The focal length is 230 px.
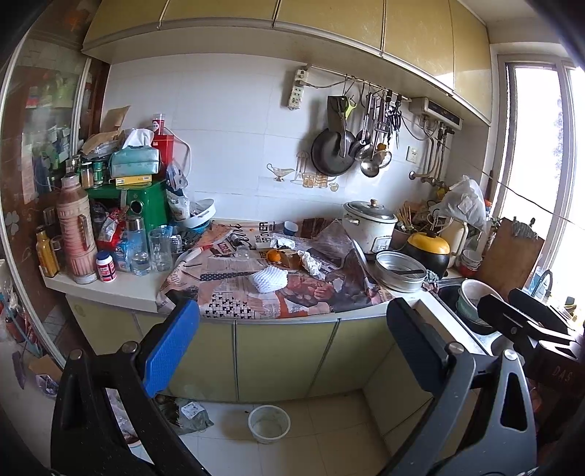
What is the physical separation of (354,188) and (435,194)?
590mm

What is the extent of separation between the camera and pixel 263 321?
628mm

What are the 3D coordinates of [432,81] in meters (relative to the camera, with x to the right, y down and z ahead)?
(0.572, -0.633, 0.623)

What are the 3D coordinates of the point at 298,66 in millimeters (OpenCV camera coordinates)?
(25, -758, 799)

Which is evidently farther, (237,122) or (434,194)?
(434,194)

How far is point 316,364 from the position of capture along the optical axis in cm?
78.9

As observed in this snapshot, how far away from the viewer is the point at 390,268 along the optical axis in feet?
2.931

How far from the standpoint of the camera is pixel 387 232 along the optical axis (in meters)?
0.892

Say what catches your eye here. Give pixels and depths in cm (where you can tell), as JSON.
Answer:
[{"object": "rice cooker", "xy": [369, 223], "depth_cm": 86.2}, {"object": "white bowl", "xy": [268, 423], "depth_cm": 78.7}, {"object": "white foam fruit net", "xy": [270, 279]}, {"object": "crumpled tissue", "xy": [283, 241], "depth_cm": 86.2}, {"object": "green box", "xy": [146, 204], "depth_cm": 63.8}]

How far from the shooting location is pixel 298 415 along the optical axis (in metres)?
0.875

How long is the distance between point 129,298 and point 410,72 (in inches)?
48.55

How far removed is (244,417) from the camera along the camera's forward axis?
82.5cm

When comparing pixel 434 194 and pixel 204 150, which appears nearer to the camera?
pixel 204 150

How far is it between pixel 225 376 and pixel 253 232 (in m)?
0.649

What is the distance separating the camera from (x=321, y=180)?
1.056 metres

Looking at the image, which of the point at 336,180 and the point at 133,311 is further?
the point at 336,180

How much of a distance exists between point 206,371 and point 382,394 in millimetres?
813

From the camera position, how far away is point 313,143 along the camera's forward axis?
933mm
